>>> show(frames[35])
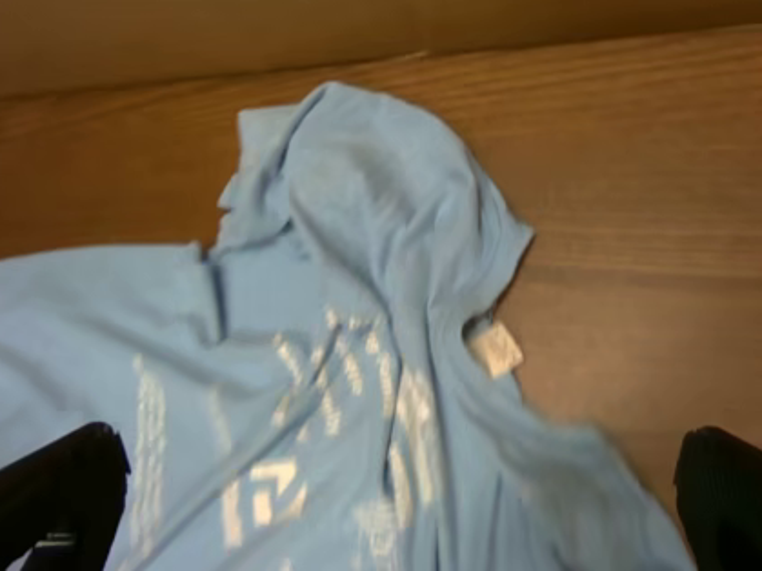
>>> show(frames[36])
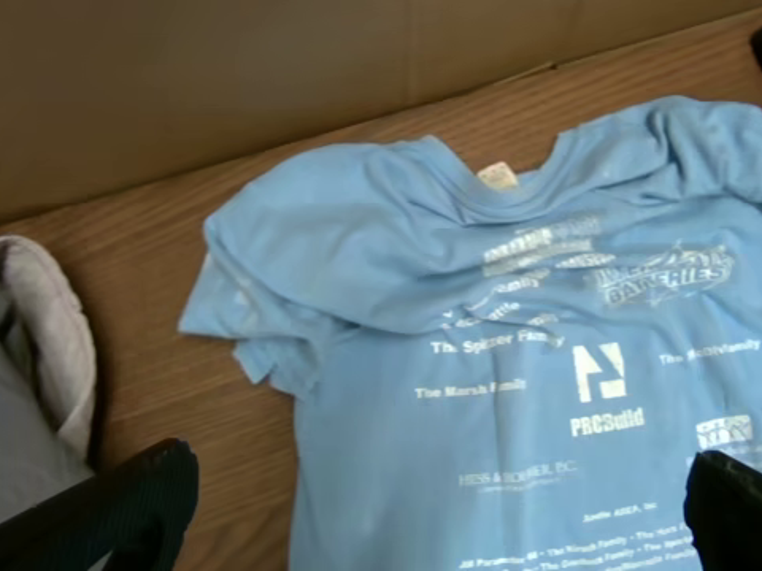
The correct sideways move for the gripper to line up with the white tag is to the right.
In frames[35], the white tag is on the right.
